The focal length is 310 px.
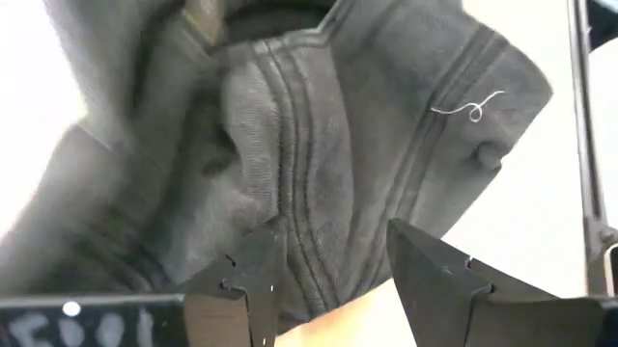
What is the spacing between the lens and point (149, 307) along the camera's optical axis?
35mm

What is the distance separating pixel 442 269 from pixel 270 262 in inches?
1.59

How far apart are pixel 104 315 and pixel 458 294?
6.2 centimetres

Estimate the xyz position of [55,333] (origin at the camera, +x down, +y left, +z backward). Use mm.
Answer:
(18, 30, -36)

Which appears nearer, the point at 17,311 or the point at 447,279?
the point at 17,311

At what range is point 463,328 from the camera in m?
0.064

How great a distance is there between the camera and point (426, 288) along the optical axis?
78 millimetres

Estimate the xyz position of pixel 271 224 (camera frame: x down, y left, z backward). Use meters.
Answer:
(0.015, 0.013, -0.098)

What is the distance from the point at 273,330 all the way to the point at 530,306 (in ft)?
0.206

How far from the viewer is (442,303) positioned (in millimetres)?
71

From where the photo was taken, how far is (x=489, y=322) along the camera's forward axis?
56 millimetres

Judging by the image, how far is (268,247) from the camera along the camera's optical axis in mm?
79

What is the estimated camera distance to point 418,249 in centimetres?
8.1

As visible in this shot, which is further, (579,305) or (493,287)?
(493,287)

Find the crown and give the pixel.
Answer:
[309,193]

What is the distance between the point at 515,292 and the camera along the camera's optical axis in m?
0.060

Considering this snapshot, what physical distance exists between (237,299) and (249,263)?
0.050ft
